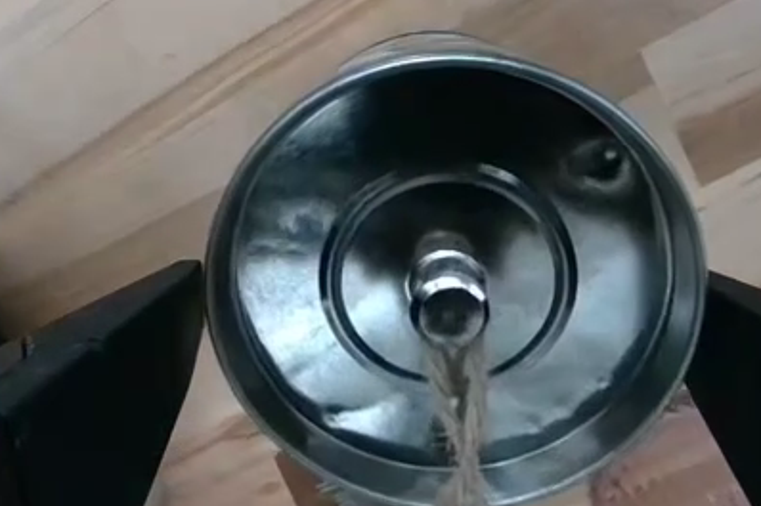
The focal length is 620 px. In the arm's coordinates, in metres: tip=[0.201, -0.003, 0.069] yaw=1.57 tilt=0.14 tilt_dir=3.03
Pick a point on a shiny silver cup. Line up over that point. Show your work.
Shiny silver cup: pixel (456, 289)
Where the gripper would land: (430, 298)
Offset right in the image: about 0.001 m
Offset up in the image: about 0.012 m
Image right, in the arm's axes = (cos(yaw), sin(yaw)) = (cos(1.57), sin(1.57)) = (0.001, 1.000)
Image up, in the arm's axes = (-sin(yaw), cos(yaw)) = (-1.000, 0.001)
Move = offset right * image right + offset up * image up = 0.001 * (0.001, 1.000) + 0.012 * (-1.000, 0.001) = (-0.012, 0.001) m
Goal = tip + move = (0.201, -0.003) + (-0.012, 0.001) = (0.189, -0.002) m
Distance to move = sqrt((-0.012)^2 + 0.001^2) = 0.012 m
Lined up before the move (within 0.02 m)? 0.012 < 0.02, so yes
